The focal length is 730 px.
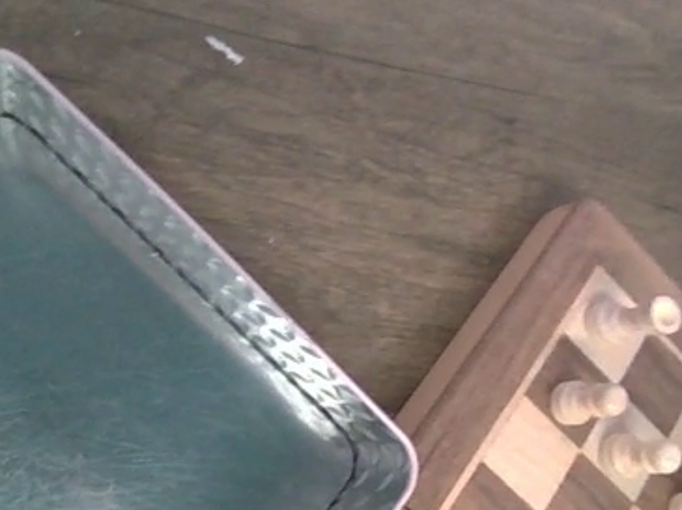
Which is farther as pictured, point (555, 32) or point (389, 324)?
point (555, 32)

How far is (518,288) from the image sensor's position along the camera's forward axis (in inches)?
10.68

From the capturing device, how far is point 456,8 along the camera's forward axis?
0.318 metres

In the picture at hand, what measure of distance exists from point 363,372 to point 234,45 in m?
0.129

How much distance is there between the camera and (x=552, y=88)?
32.9cm

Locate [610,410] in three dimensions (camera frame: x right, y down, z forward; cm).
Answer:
(8.9, 5.2, 24.2)

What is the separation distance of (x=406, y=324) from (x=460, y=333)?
2.1cm

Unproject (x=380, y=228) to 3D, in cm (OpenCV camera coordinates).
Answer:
(1.5, -1.0, 28.0)

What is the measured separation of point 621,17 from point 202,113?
0.701ft

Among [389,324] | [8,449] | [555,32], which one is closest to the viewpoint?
[8,449]

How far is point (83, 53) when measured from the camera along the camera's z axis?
25.1cm

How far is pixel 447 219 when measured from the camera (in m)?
0.293

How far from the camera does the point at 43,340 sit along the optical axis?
0.730 ft

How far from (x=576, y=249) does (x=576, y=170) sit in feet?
0.183

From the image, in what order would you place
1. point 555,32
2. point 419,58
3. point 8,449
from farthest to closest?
1. point 555,32
2. point 419,58
3. point 8,449

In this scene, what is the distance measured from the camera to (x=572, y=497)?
0.846 feet

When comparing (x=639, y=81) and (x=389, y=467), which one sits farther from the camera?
(x=639, y=81)

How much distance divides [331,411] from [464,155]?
0.401 ft

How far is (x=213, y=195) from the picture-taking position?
10.14 inches

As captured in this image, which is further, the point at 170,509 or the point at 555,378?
the point at 555,378

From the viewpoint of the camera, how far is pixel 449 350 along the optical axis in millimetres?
272

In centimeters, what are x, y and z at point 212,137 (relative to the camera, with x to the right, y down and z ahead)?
(-4.6, -4.2, 26.2)
